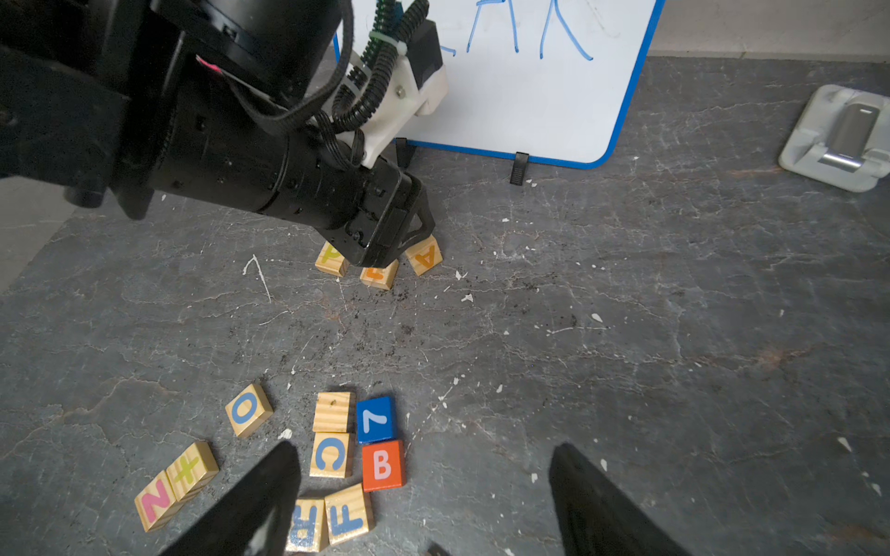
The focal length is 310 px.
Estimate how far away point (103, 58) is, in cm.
9.8
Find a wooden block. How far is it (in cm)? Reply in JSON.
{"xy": [350, 514], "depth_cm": 22.7}
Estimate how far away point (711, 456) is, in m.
0.217
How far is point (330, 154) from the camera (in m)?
0.181
